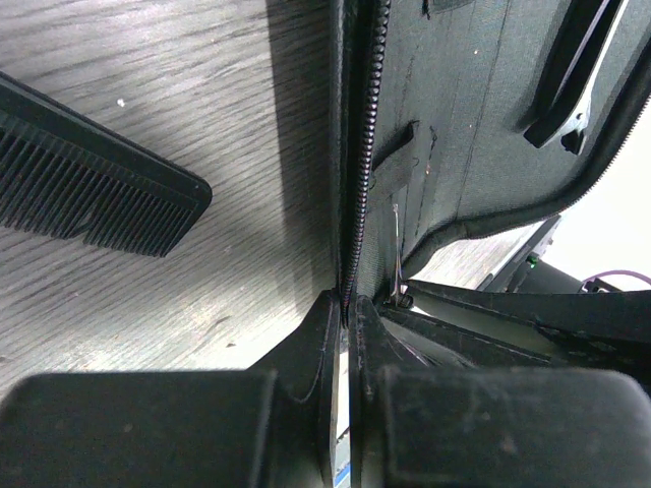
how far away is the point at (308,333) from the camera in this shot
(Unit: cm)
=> 10.1 cm
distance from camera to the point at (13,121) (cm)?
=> 6.7 cm
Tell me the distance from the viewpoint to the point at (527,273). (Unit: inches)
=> 17.2 in
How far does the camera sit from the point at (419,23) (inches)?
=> 4.6 in
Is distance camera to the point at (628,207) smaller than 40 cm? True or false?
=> False
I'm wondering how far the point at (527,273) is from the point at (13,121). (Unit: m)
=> 0.450 m
